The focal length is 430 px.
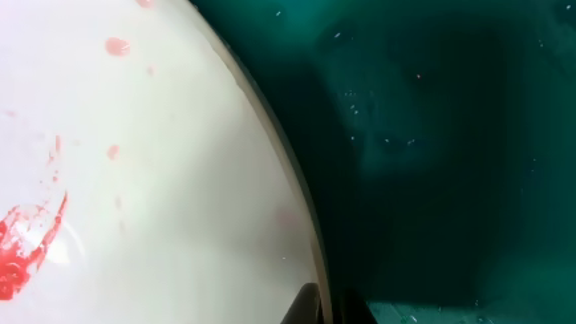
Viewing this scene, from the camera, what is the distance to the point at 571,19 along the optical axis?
7.3 centimetres

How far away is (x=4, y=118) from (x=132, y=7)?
0.052 metres

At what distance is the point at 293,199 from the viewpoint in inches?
3.84

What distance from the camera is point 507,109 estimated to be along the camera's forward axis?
0.081m

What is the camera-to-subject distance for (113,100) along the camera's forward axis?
0.108m

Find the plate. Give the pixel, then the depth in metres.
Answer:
(78, 152), 0.115 metres

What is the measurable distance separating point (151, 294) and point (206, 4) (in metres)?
0.075

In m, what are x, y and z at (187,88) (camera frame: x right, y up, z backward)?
(-0.023, 0.017, -0.100)

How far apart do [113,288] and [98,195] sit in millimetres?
27

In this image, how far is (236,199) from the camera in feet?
0.337

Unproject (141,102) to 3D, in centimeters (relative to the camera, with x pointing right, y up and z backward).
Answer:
(-3.4, 1.4, -10.5)

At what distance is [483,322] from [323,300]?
0.121 ft

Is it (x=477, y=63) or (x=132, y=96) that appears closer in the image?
(x=477, y=63)

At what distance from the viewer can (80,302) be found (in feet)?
0.421

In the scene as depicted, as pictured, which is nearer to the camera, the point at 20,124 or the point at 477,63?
the point at 477,63

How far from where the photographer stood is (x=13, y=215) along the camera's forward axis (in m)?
0.129

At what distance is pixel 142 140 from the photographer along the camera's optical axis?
0.352 feet

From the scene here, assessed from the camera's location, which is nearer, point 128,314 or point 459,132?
point 459,132
